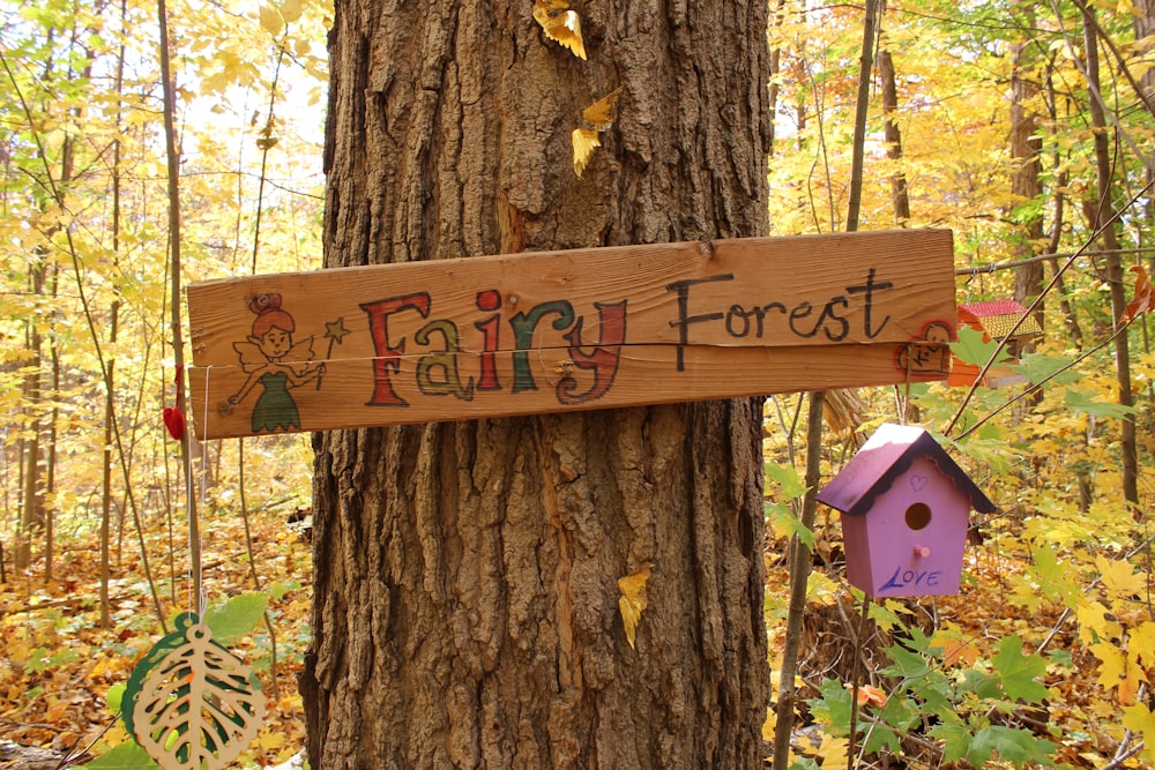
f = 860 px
300 mm: is the purple birdhouse wider than that?
A. No
B. Yes
A. No
What's the physical length of the hand-painted wooden sign located at (569, 328)?
A. 665 mm
B. 232 mm
C. 1126 mm
D. 393 mm
A. 665 mm
Along the viewing direction, how far away is the hand-painted wooden sign located at (569, 328)?
A. 752 mm
B. 1629 mm
A. 752 mm
